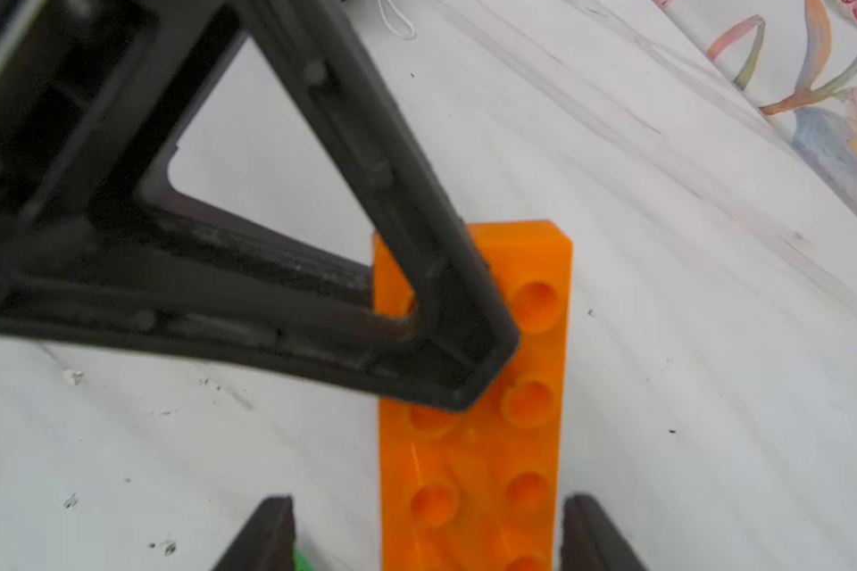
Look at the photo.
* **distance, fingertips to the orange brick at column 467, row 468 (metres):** 0.014
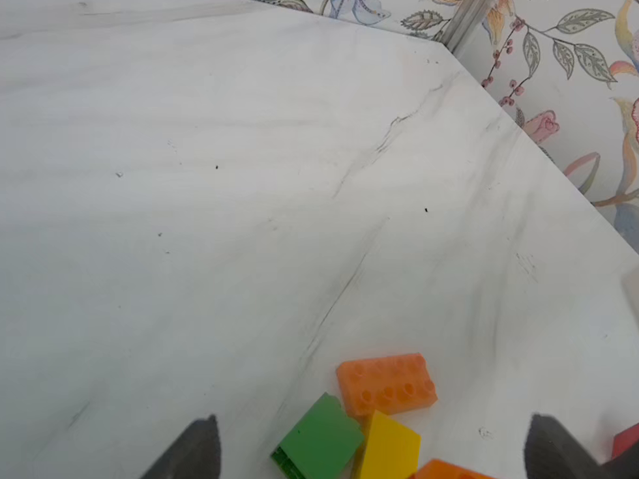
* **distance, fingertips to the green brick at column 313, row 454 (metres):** 0.146
